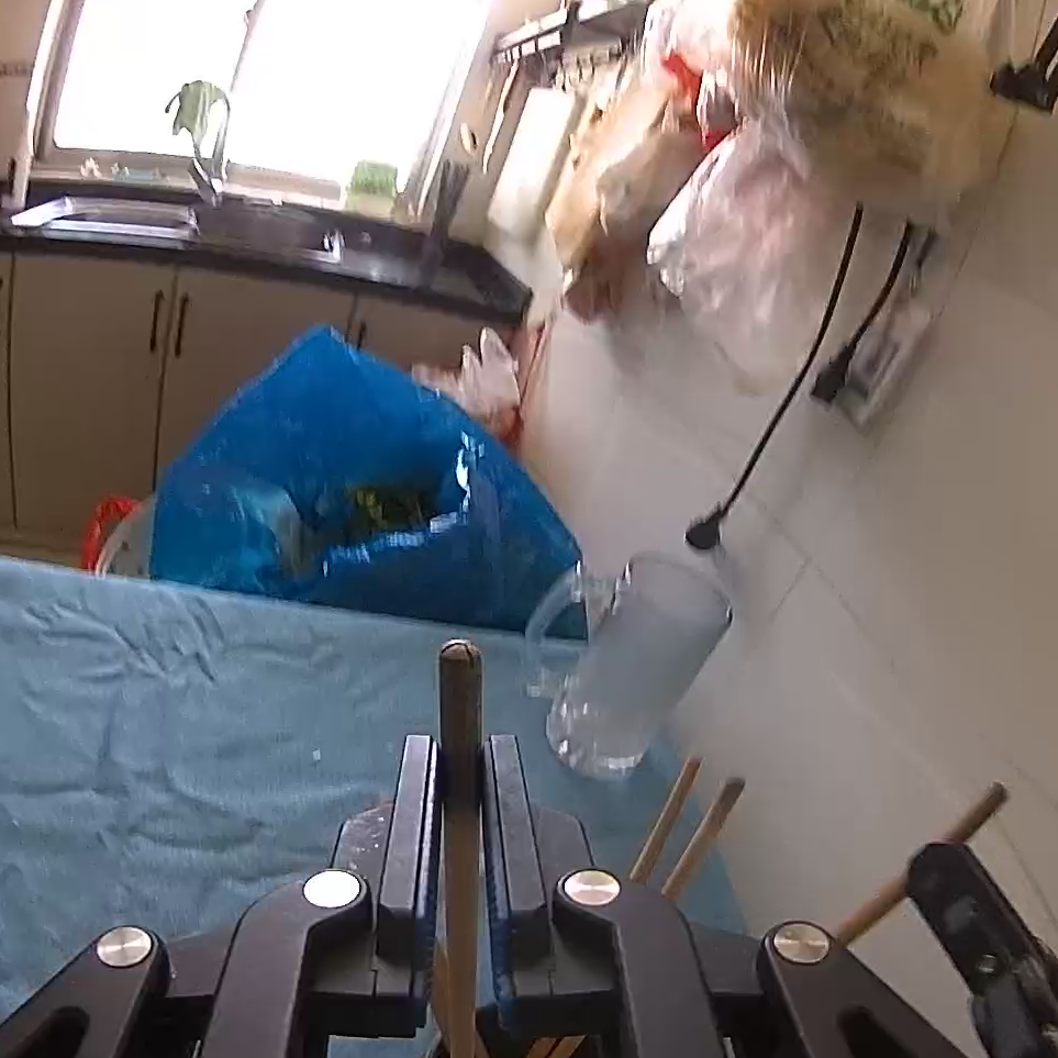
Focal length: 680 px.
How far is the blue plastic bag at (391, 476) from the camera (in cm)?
74.6
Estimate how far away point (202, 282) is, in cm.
116.7
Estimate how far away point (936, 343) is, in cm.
41.5
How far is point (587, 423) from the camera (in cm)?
99.7
